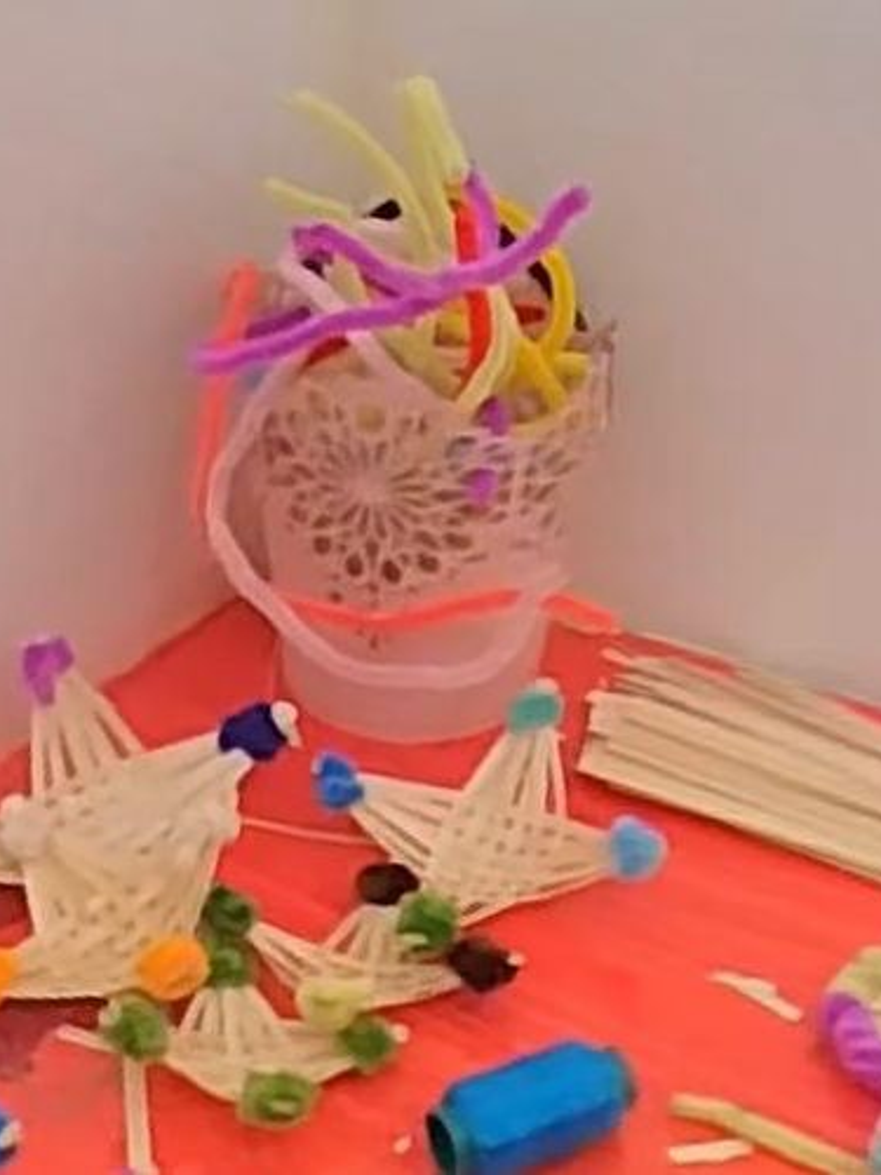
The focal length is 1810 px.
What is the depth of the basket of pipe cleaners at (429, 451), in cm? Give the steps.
Opposite edges: (426, 75), (345, 730)
True size ≈ 20.9 cm
Size in pixels = sqrt((426 - 345)^2 + (730 - 75)^2) = 660 px
Distance = focal length * true size / size in pixels = 1810 * 20.9 / 660 = 57.3 cm
